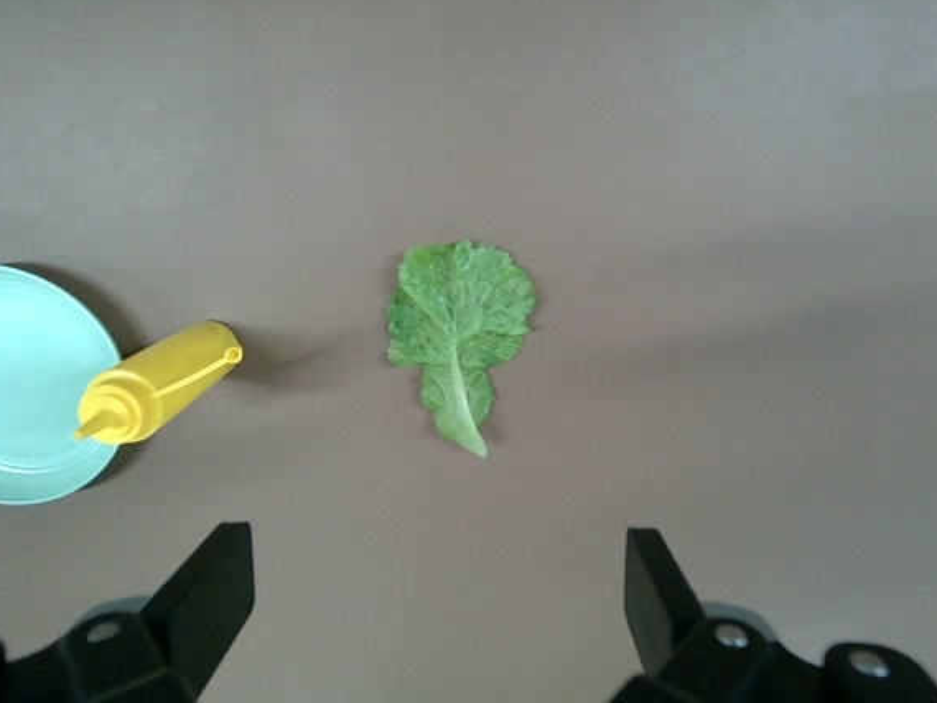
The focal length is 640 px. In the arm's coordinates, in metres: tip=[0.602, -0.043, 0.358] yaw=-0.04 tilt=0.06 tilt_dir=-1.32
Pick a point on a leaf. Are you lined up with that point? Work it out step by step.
Leaf: at (461, 303)
Spot straight below the gripper: (460, 310)
Offset right in the image: about 0.001 m
Offset up in the image: about 0.005 m
Image right, in the arm's axes = (cos(yaw), sin(yaw)) = (cos(-0.04), sin(-0.04)) = (0.999, -0.040)
Image up, in the arm's axes = (-sin(yaw), cos(yaw)) = (0.040, 0.999)
Move = offset right * image right + offset up * image up = 0.001 * (0.999, -0.040) + 0.005 * (0.040, 0.999) = (0.001, 0.005) m
Target = tip + move = (0.602, -0.043) + (0.001, 0.005) = (0.603, -0.038) m
Length of the move = sqrt(0.001^2 + 0.005^2) = 0.005 m
Lined up (within 0.02 m)? 0.005 < 0.02, so yes
